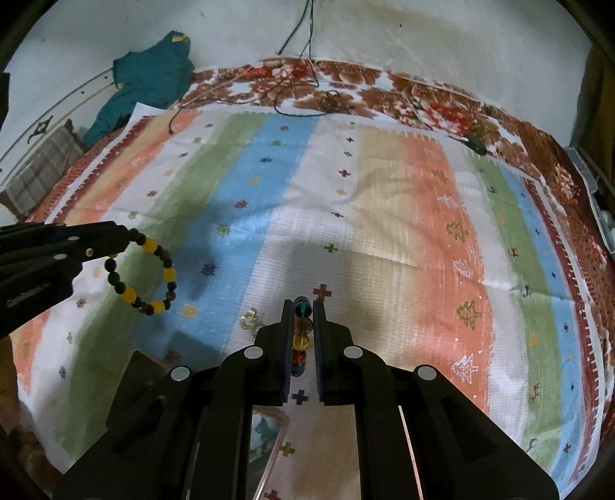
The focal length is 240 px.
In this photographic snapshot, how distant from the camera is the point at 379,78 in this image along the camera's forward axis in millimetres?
585

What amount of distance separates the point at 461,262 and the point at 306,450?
292mm

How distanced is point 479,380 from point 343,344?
23.6 centimetres

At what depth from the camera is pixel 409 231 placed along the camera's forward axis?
0.299 meters

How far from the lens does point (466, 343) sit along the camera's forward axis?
0.213 meters

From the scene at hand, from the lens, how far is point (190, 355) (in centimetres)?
20.9

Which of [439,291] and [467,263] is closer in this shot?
[439,291]

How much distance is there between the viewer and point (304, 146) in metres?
0.416

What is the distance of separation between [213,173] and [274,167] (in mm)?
108

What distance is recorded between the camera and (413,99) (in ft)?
1.821

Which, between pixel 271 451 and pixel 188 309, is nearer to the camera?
pixel 271 451

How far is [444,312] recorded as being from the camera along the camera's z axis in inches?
9.25

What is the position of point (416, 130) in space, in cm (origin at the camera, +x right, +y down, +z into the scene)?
(27.3, -30.1, 48.9)

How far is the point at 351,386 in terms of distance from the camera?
0.067 m

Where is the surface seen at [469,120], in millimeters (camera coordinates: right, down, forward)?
(494, -397, 513)

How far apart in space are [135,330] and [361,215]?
323mm

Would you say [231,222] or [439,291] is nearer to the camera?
[439,291]
